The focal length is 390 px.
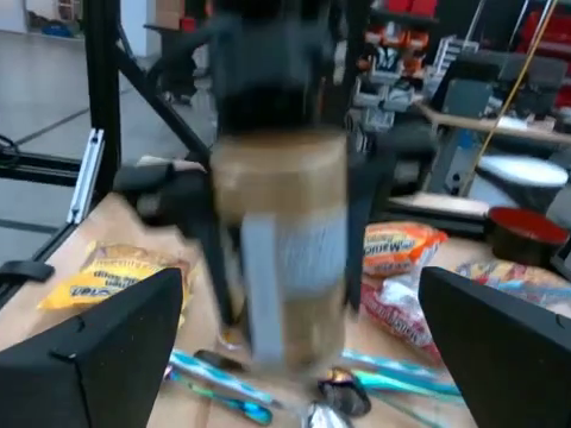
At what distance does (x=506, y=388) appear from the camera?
0.251 ft

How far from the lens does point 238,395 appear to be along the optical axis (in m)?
0.34

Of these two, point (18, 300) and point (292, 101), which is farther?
point (18, 300)

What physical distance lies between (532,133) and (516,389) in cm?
247.4

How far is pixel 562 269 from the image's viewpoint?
2.014 ft

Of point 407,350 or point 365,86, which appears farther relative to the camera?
point 365,86

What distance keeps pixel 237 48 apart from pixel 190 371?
0.29 m

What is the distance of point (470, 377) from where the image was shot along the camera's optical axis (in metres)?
0.09

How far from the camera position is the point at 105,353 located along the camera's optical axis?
6.4cm

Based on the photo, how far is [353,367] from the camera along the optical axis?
15.34 inches

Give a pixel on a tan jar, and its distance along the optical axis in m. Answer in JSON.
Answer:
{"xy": [278, 232], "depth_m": 0.159}

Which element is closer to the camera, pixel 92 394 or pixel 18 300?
pixel 92 394

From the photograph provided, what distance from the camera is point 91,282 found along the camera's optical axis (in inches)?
14.71

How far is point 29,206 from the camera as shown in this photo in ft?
6.87

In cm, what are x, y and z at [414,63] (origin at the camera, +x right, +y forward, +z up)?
(69.7, 213.2, 81.8)

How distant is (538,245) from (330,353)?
54.5 cm

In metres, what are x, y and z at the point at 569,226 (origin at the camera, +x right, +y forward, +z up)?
(2.074, 2.927, -0.092)
